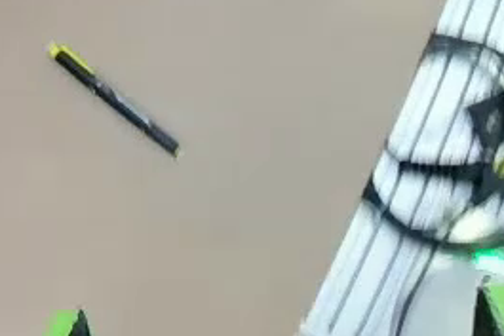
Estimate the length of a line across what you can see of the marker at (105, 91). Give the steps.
True span ~ 13.1 cm
Edge pixels: (51, 45), (177, 152)
Apparent span = sqrt((177 - 51)**2 + (152 - 45)**2) = 165 px
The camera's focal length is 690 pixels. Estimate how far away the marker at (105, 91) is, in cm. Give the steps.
Distance = focal length * true span / apparent span = 690 * 13.1 / 165 = 54.8 cm
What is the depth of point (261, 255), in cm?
53.2
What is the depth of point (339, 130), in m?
0.553
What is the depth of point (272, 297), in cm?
52.8
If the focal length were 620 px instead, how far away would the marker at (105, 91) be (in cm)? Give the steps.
Distance = focal length * true span / apparent span = 620 * 13.1 / 165 = 49.2 cm
